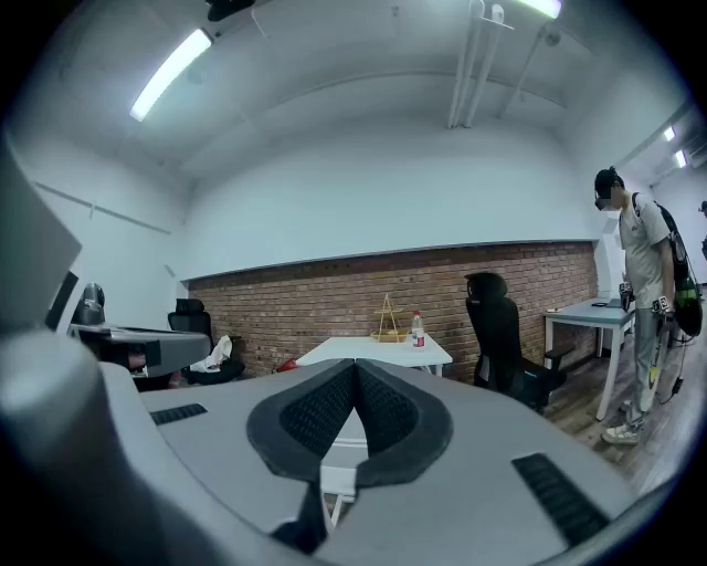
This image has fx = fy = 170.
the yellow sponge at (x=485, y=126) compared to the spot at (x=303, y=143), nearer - Yellow sponge not visible.
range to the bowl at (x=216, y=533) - Not in the image.
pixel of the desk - (x=371, y=353)
